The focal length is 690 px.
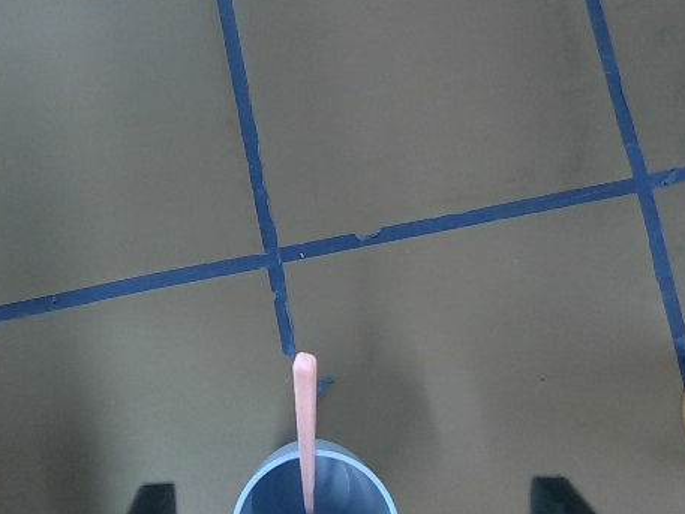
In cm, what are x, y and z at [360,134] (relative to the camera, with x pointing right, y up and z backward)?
(1.2, 8.1, -45.4)

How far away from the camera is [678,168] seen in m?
0.467

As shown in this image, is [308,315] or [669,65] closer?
[308,315]

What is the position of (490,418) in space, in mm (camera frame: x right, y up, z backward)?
(93, -101, -441)

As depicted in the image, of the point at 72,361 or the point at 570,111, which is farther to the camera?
the point at 570,111

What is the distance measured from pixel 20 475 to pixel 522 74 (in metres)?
0.411

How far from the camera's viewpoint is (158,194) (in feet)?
1.445

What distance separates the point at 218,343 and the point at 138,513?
11.99 inches

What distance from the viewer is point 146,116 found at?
0.445 m

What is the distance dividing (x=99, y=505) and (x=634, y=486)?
33.2 cm

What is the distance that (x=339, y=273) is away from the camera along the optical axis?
0.444 metres

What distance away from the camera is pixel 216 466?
42.6 cm

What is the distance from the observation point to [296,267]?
44.2 centimetres

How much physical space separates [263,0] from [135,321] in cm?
22.7

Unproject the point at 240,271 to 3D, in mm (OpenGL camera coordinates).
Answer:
(-65, -10, -439)

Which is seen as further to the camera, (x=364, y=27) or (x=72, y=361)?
(x=364, y=27)

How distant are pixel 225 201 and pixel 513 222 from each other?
187 mm

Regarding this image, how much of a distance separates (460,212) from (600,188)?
3.67 inches

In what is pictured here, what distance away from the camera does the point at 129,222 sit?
43.7cm

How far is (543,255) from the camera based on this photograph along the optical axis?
45.4 cm

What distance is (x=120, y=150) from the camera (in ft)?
1.449
